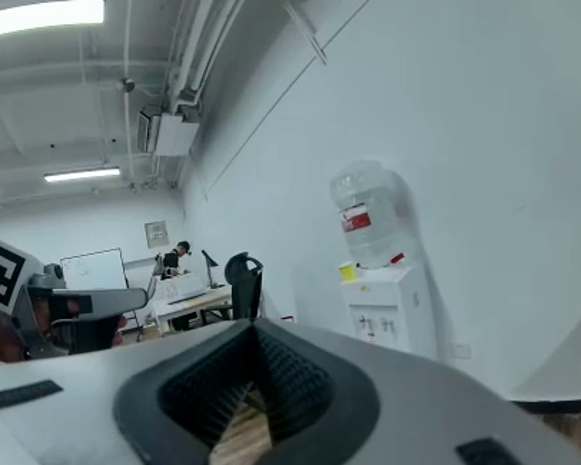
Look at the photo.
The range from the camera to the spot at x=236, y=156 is 7.1 ft.
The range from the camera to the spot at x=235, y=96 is 6.4 ft.
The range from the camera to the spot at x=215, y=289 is 8.1 ft.
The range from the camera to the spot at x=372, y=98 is 3.2 ft.
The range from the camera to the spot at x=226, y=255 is 9.3 ft.
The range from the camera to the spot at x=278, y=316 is 6.8 ft.
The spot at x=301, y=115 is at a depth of 4.5 ft.
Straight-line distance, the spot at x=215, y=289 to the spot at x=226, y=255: 1.7 ft.
